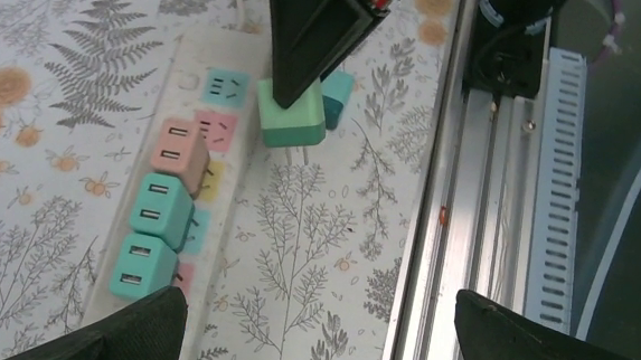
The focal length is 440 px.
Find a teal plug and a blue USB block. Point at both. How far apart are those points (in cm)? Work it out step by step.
Teal plug: at (300, 124), depth ~ 29.4 cm
Blue USB block: at (163, 208), depth ~ 27.6 cm
Gap across the image ~ 10.3 cm
Depth gap = 29.4 - 27.6 = 1.8 cm
Straight-line distance = sqrt(gap across the image**2 + depth gap**2) = sqrt(10.3**2 + 1.8**2) = 10.5 cm
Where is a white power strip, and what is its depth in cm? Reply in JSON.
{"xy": [218, 67], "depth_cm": 36.5}
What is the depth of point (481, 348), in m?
0.123
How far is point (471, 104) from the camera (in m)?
0.406
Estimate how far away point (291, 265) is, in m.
0.348
